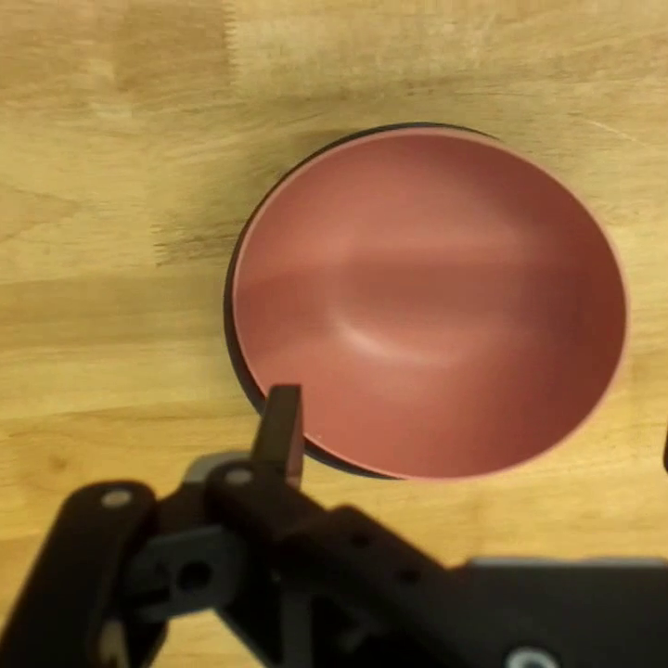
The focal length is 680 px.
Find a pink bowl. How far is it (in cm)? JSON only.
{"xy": [430, 301], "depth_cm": 37.0}
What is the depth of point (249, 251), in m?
0.298
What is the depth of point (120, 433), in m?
0.392
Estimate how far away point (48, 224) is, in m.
0.349
